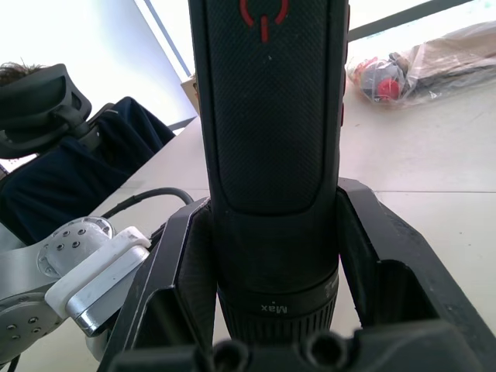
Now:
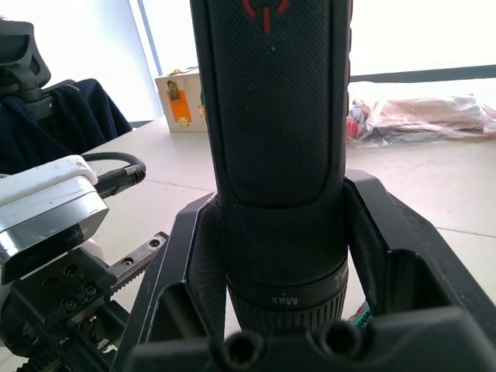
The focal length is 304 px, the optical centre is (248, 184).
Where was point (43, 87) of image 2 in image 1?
[87, 119]
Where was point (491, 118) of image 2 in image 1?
out of view
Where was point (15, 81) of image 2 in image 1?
[64, 121]
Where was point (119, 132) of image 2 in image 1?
[164, 141]
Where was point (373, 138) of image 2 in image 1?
[419, 92]
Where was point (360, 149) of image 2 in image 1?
[405, 108]
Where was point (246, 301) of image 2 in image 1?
on the gripper
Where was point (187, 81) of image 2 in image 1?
hidden
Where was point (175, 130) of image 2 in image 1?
hidden
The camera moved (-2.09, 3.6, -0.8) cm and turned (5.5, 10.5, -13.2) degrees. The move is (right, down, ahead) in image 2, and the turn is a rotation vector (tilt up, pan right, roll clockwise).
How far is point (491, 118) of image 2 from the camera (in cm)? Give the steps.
Same point in image 1: out of view, so can't triangulate
Depth by eye ~ 40.8 cm
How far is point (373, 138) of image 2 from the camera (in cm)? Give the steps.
Same point in image 1: (419, 92)
Lens distortion: small
Without the rotation = (419, 92) rotated by (-5.5, -10.5, 13.2) degrees = (361, 160)
Parallax in y = 160 - 138 = 22 px
Pixels from centre = 160 - 184 = -24 px
Depth = (focal length * move down - pixels from centre * move ahead) / parallax = (304 * 3.6 - (-24) * (-0.8)) / 22 = (1094.4 - 19.2) / 22 = 1075.2 / 22 = 48.9 cm
